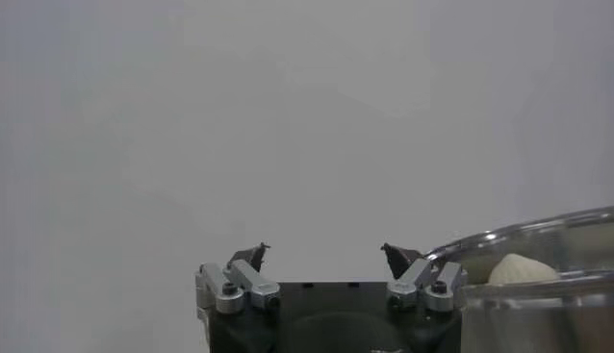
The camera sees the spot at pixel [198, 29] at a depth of 25 inches.
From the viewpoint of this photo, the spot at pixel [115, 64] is 24 inches away.
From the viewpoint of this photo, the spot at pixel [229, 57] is 25 inches away.
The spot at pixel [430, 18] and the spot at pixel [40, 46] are 31 inches apart.
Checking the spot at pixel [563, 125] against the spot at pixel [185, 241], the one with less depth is the spot at pixel [185, 241].
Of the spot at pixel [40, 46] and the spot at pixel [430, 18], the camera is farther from the spot at pixel [430, 18].
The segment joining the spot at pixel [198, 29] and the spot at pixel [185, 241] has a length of 17 inches.
